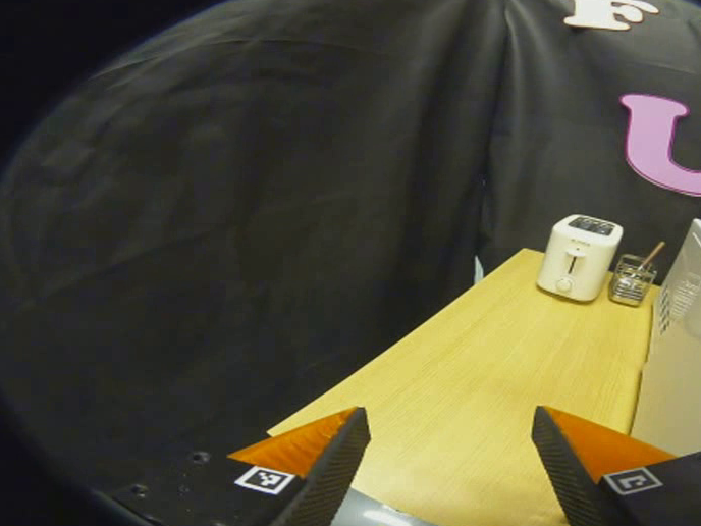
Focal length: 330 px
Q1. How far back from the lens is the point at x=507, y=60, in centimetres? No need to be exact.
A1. The point at x=507, y=60 sits about 60 cm away.

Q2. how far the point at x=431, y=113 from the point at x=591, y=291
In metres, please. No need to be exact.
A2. Roughly 0.52 m in a straight line.

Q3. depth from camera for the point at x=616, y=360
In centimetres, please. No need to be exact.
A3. 34 cm.

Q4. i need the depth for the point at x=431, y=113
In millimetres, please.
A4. The camera is 603 mm from the point at x=431, y=113.

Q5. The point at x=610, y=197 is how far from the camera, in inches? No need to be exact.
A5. Roughly 22 in.

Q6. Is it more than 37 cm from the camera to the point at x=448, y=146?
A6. yep

